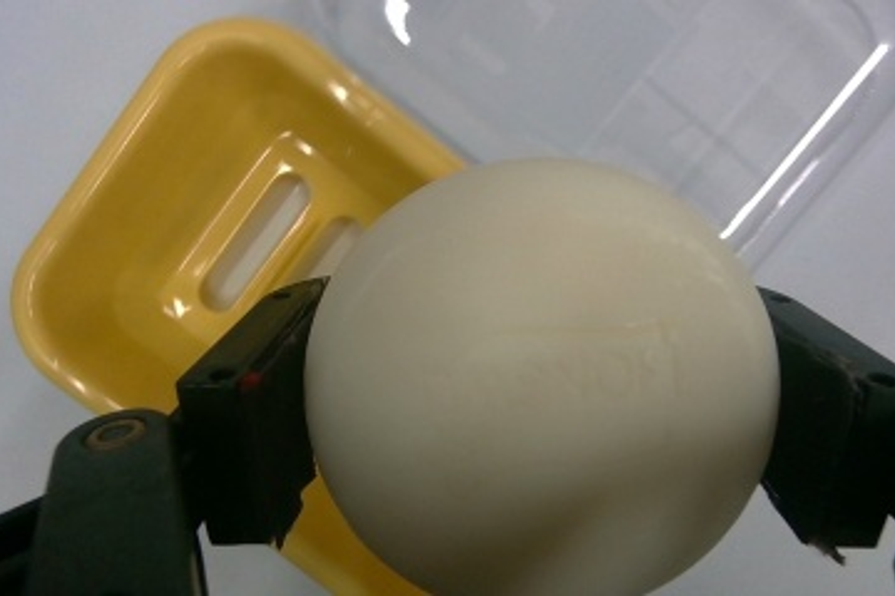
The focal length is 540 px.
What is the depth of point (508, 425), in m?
0.07
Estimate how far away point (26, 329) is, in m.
0.12
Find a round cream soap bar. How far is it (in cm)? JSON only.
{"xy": [543, 378], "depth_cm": 6.7}
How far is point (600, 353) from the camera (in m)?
0.07
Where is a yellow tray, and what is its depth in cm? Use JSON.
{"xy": [254, 142], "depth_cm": 13.3}
